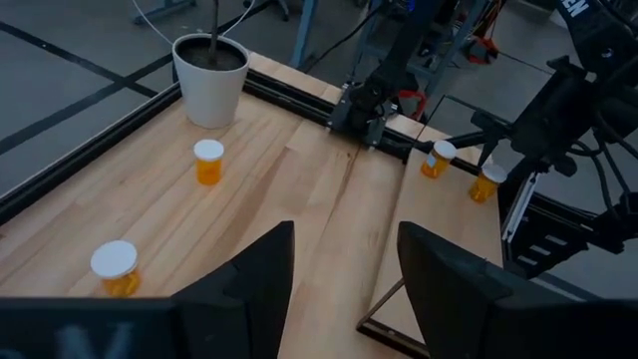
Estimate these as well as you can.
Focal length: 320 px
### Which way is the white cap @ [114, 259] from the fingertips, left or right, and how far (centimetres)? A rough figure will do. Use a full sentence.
The sideways correction needed to align the end effector with the white cap @ [114, 259] is 25 centimetres to the left.

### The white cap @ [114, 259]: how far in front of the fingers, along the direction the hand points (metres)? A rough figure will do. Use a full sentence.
In the pointing direction, the distance still to close between the jaws and the white cap @ [114, 259] is 0.21 metres.

